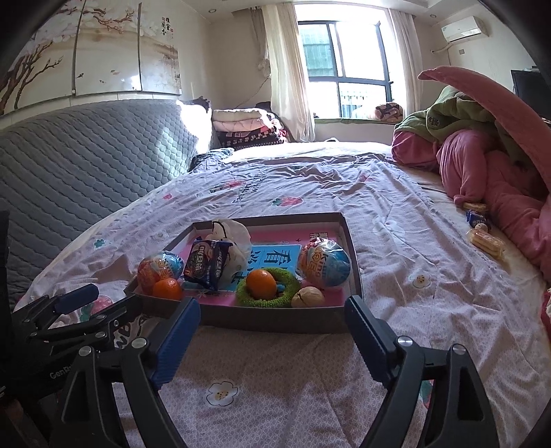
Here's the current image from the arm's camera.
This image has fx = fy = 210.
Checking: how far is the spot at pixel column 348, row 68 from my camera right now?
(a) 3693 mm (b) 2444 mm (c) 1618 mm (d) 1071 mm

b

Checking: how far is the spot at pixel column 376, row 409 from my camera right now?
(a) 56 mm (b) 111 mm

b

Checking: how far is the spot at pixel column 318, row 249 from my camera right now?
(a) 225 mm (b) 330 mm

a

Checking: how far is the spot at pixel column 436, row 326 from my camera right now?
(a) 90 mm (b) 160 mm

b

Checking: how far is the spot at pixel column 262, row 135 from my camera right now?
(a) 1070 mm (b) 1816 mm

b

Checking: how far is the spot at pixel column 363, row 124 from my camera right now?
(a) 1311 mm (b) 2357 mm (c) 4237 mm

b

